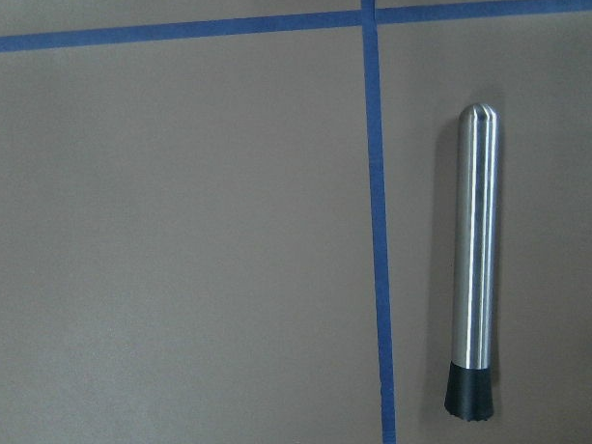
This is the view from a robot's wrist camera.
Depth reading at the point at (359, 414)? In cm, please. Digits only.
32.5
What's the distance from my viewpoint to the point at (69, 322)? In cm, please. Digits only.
31.7
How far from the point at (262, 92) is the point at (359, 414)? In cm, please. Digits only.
23.7
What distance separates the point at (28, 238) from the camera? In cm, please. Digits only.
30.9
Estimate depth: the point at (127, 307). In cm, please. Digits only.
31.5
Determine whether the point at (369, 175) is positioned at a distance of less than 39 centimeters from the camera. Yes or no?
yes
